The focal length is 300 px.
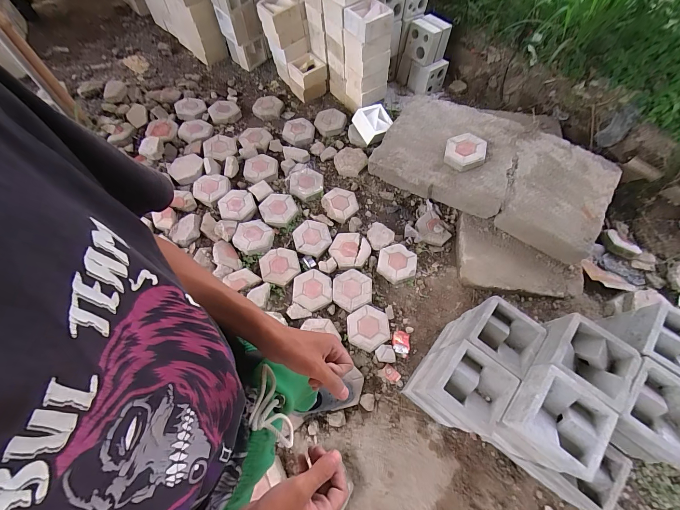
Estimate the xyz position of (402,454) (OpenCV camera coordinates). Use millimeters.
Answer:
(259, 828, 1242)

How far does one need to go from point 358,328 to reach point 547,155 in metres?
1.274

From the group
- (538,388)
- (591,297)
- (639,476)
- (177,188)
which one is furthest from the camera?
(177,188)

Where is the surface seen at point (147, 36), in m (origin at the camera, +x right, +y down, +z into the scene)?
(-1.365, -1.550, 2.124)

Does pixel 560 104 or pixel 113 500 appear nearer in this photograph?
pixel 113 500

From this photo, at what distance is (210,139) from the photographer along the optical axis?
1786 millimetres

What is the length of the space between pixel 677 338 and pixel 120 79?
3081 mm

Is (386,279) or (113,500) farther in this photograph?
(386,279)

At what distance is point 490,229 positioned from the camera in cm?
153.6

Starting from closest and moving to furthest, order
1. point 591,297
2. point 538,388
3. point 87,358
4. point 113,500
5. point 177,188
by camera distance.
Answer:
point 87,358, point 113,500, point 538,388, point 591,297, point 177,188

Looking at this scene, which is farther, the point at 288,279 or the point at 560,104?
the point at 560,104

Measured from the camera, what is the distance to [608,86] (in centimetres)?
157.2

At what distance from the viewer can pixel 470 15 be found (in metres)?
2.031

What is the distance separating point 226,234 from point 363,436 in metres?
1.143

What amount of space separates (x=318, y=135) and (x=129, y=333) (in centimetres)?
185.2

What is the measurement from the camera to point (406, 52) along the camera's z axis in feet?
6.671

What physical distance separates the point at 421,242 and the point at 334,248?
0.474 meters

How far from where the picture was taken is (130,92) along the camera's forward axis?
6.473 feet

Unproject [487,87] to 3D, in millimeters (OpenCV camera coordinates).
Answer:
(990, -1123, 2010)

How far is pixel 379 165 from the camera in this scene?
1670 mm

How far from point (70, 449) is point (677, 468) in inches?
73.94

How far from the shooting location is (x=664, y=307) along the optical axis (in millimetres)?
894

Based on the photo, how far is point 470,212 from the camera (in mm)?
1588
